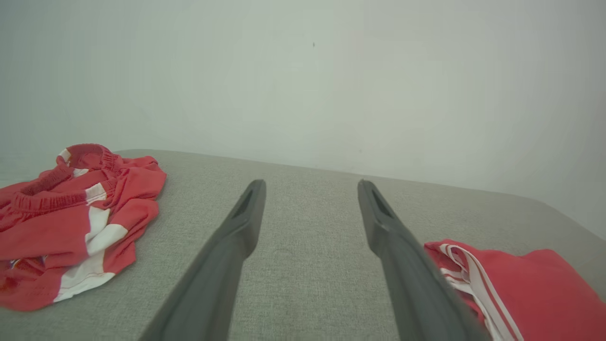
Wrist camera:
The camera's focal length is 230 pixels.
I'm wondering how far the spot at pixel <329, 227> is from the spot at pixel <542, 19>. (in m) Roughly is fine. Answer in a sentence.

The Euclidean distance from the spot at pixel <542, 19> to the spot at pixel <329, 227> measures 0.74 metres.

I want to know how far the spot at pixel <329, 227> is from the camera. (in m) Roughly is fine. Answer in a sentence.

The spot at pixel <329, 227> lies at roughly 0.30 metres from the camera.

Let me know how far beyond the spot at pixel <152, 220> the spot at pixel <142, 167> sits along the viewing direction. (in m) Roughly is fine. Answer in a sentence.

Behind the spot at pixel <152, 220>, at a greater camera distance, sits the spot at pixel <142, 167>, by 0.04 metres.

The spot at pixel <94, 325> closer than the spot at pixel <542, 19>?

yep

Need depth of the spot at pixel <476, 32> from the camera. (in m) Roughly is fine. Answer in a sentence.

From the viewpoint of this photo, the spot at pixel <476, 32> is 0.53 metres away.

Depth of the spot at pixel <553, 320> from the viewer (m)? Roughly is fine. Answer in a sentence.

The depth of the spot at pixel <553, 320> is 0.20 metres.

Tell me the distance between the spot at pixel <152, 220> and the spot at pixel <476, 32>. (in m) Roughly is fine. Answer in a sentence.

The 3D distance between the spot at pixel <152, 220> and the spot at pixel <476, 32> comes to 0.77 metres.

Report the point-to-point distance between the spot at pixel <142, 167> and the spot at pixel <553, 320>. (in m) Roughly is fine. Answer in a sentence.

The distance separating the spot at pixel <142, 167> and the spot at pixel <553, 320> is roughly 0.49 metres.

